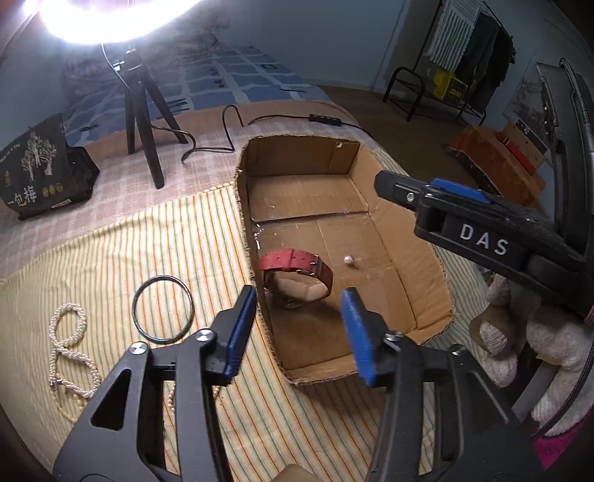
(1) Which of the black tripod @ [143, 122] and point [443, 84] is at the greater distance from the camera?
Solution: Point [443, 84].
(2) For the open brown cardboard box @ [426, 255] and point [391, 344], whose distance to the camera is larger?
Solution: The open brown cardboard box @ [426, 255].
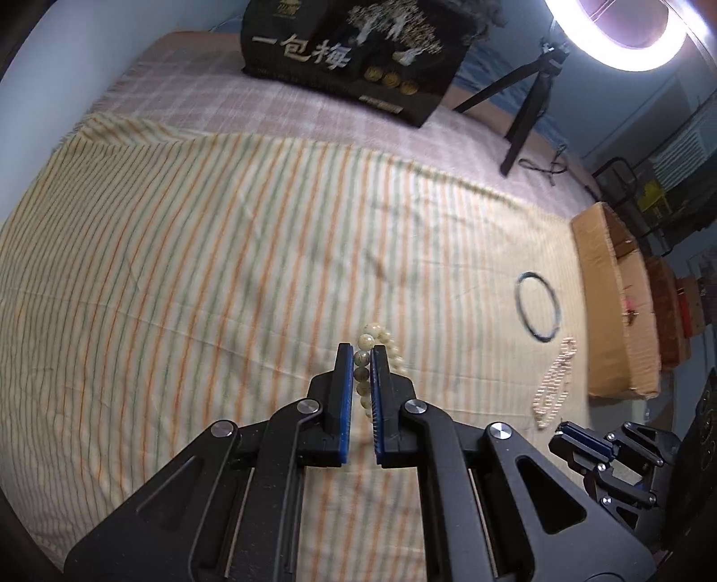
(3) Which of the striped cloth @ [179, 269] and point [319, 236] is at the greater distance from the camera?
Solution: Point [319, 236].
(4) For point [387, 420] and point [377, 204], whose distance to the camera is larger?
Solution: Point [377, 204].
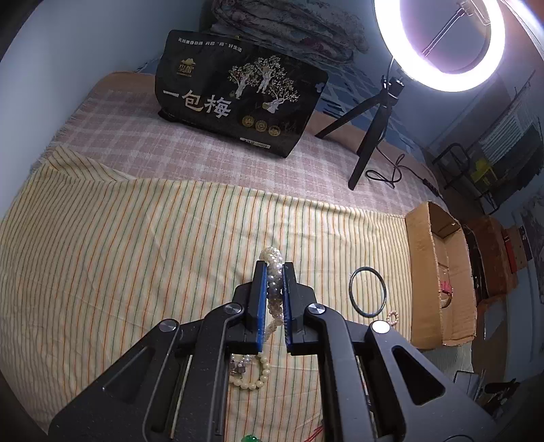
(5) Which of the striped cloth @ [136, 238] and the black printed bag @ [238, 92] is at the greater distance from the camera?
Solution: The black printed bag.
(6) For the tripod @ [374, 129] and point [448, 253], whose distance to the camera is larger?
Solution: Point [448, 253].
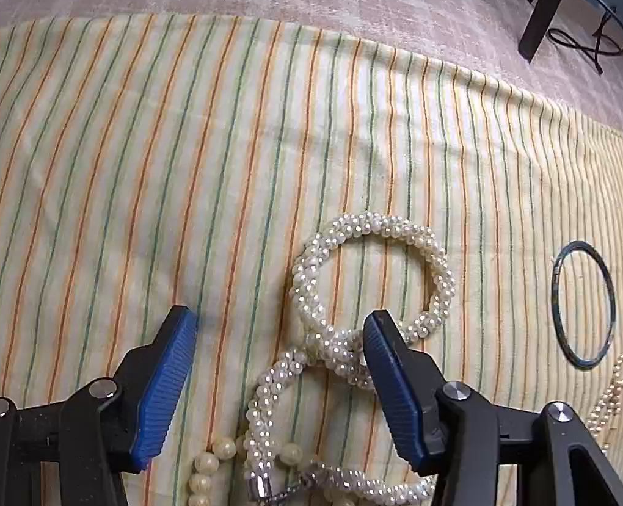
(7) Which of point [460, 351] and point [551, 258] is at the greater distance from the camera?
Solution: Point [551, 258].
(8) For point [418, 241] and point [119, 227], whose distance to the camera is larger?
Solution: Point [418, 241].
